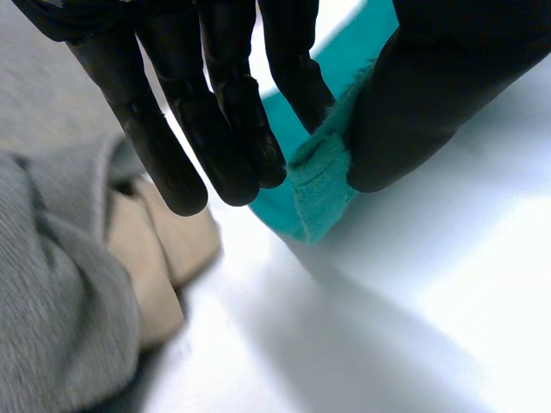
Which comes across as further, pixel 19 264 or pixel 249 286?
pixel 249 286

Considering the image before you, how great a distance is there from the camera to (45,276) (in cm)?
20.7

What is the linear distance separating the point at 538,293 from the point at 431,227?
0.07 m

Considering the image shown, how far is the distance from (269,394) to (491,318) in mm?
145

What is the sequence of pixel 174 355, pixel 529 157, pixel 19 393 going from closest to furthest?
pixel 19 393 → pixel 529 157 → pixel 174 355

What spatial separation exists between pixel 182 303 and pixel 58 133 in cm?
54.5

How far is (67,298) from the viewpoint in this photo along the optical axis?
0.707 feet

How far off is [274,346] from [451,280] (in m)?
0.13

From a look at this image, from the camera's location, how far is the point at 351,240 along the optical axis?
0.853 feet

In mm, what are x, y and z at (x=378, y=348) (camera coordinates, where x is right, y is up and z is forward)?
(63, -86, 208)

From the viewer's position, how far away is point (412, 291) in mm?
217

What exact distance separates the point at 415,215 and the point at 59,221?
0.857 ft

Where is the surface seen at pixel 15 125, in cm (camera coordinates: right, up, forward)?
(-48.1, 15.5, 61.6)

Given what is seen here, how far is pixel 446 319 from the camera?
7.82 inches

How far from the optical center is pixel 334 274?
0.825 ft

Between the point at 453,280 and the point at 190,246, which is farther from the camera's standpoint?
the point at 190,246

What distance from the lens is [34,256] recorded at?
0.686 ft

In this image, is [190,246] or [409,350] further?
[190,246]

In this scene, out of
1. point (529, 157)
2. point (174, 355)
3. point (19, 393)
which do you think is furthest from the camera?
point (174, 355)

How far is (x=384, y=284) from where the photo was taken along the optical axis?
0.752ft

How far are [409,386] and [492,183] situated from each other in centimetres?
14.6

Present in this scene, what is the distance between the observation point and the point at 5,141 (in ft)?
2.02

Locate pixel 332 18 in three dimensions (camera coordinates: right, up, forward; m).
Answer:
(0.093, 0.316, 0.555)
